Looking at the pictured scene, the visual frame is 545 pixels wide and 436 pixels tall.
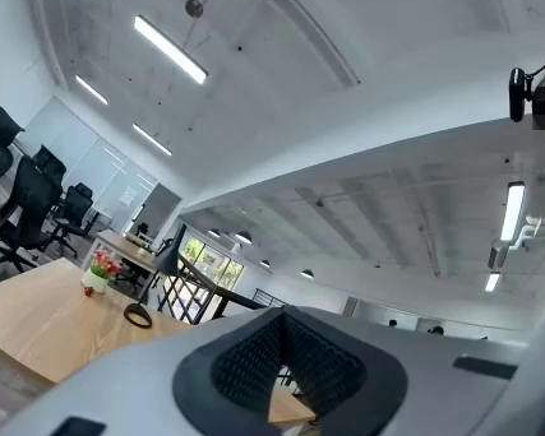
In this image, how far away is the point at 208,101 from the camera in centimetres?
339.8

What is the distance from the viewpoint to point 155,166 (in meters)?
5.188

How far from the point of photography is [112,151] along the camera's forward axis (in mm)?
4398

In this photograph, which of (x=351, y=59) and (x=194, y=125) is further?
(x=194, y=125)

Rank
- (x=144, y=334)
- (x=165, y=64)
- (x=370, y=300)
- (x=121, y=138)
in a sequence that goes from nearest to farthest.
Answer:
(x=144, y=334)
(x=165, y=64)
(x=121, y=138)
(x=370, y=300)

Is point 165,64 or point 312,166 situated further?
point 165,64

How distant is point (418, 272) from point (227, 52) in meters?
7.339

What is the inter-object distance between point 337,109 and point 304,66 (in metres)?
0.857

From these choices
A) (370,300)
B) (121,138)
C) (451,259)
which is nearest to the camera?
(451,259)

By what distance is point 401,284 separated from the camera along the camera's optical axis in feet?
17.758

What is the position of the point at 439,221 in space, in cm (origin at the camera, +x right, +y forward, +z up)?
(313.0, 292.8, -8.5)

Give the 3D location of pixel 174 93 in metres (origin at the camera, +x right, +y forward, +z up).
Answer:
(-2.202, 3.558, 2.747)

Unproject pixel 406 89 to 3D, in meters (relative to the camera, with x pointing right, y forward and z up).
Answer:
(1.057, 1.153, 1.011)

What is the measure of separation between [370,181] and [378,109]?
87.42 inches

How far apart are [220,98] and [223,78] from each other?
505mm

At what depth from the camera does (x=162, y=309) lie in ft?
8.038

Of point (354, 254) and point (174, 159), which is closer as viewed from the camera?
point (174, 159)

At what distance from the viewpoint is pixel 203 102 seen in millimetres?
3498

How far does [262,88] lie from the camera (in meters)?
2.676

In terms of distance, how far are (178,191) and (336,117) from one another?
5263mm

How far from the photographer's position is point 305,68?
6.853 ft

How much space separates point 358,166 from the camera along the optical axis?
1236 mm

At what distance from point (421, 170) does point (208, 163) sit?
5.451 meters
